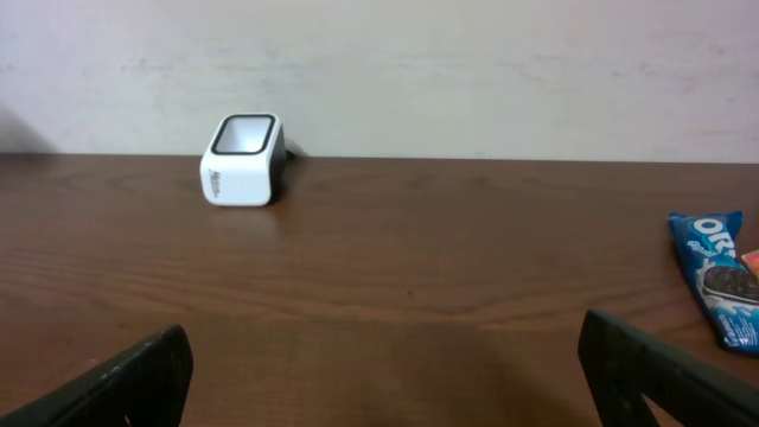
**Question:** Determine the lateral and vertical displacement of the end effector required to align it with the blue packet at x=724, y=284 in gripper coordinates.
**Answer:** right: 28.4 cm; down: 11.2 cm

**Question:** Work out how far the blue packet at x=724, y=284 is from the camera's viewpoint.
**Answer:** 31.2 cm

